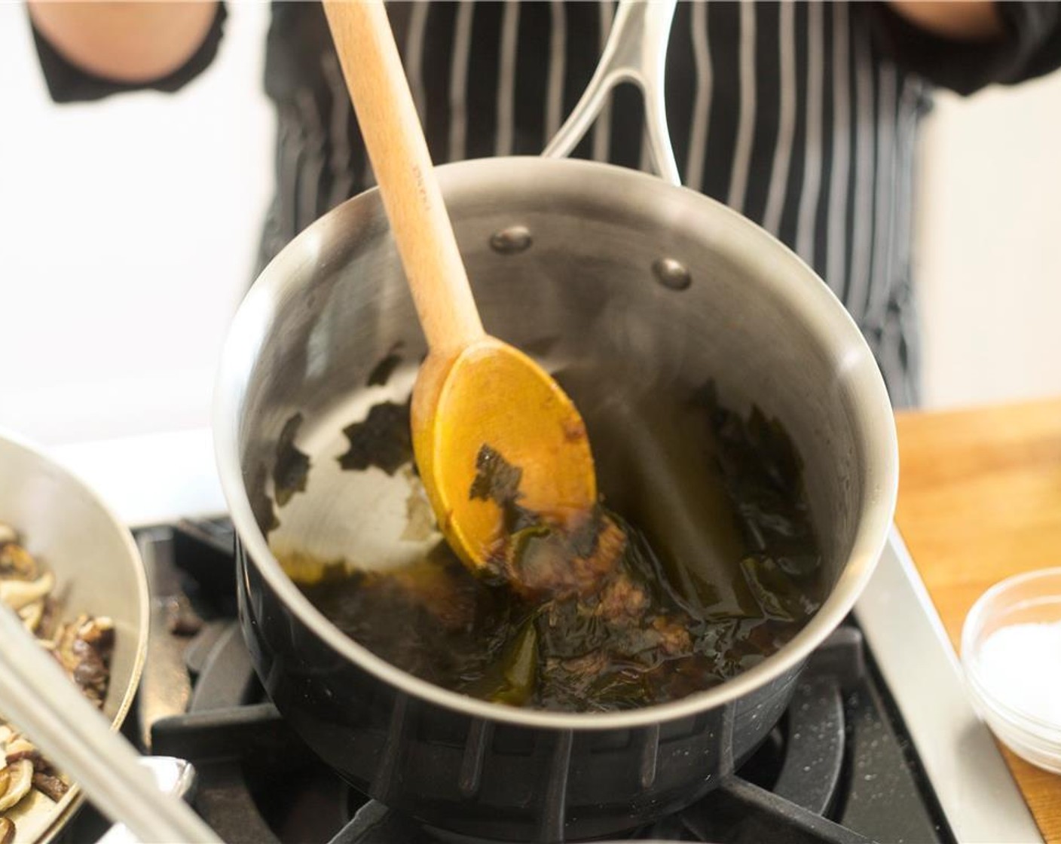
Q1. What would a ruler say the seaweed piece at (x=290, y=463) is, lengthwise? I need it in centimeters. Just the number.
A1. 2.9

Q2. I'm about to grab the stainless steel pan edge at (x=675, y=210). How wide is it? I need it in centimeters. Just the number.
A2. 18.8

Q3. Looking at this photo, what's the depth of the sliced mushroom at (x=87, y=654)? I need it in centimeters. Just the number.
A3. 52.6

